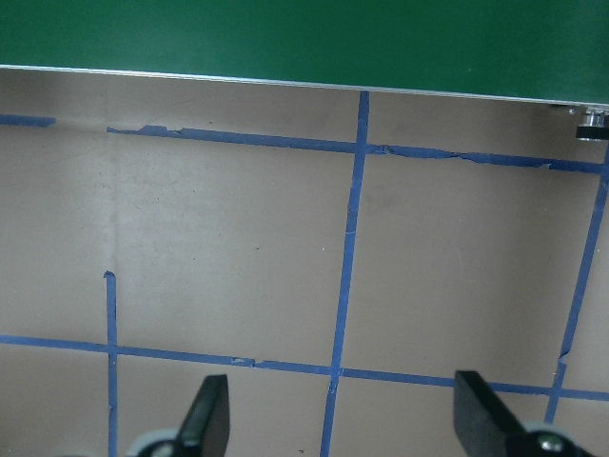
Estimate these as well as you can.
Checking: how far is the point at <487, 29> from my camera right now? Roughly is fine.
Roughly 33 cm from the viewpoint.
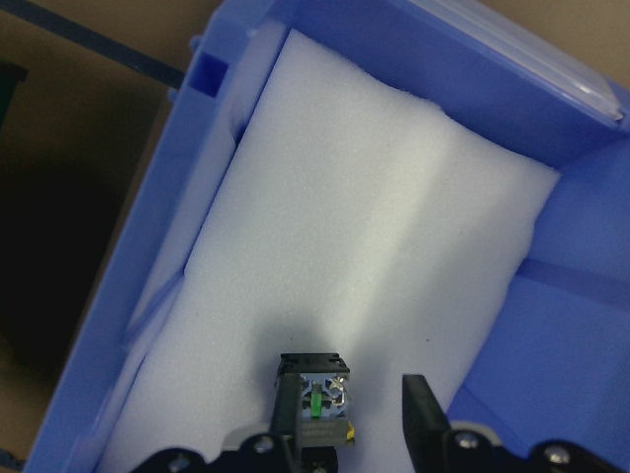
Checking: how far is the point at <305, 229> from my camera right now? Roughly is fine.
Roughly 25 cm from the viewpoint.
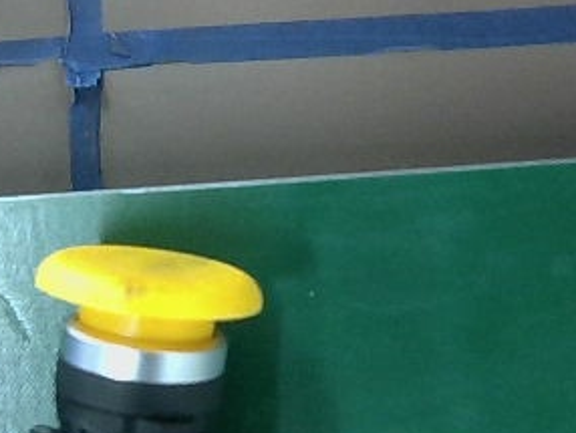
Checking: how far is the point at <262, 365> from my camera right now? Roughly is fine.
Roughly 18 cm from the viewpoint.
